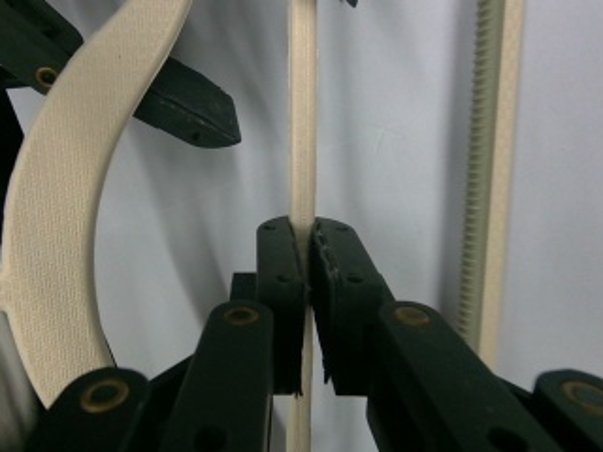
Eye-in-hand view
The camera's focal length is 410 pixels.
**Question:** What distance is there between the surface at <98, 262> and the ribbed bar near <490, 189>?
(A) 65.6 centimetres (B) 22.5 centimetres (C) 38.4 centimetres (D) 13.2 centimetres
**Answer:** D

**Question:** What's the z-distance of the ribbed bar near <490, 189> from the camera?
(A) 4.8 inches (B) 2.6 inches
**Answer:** A

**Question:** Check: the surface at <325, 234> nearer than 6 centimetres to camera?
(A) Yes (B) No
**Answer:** B

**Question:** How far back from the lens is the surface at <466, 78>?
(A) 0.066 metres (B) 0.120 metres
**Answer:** B

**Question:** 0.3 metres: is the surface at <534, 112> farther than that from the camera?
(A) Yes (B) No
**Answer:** B

